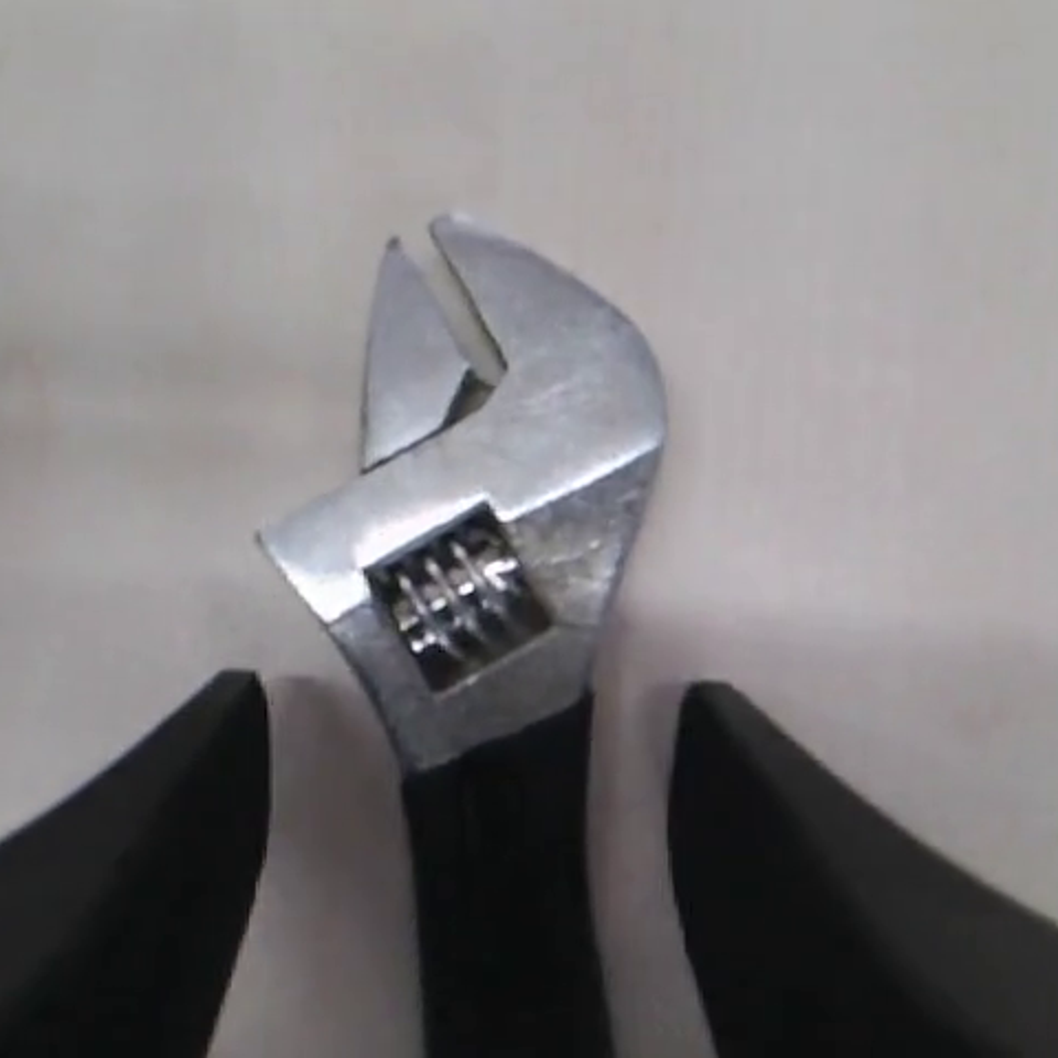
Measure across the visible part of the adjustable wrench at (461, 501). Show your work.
True span ≈ 8.5 cm
Opposite edges: (420, 965), (486, 231)
Apparent span = √((486 - 420)² + (965 - 231)²) = 737 px
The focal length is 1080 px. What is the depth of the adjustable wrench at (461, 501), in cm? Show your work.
Distance = focal length × true span / apparent span = 1080 × 8.5 / 737 = 12.5 cm
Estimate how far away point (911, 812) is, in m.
0.120
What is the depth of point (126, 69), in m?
0.140
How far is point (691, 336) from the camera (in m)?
0.130
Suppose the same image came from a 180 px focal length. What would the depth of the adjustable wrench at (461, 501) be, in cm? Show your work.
Distance = focal length × true span / apparent span = 180 × 8.5 / 737 = 2.1 cm
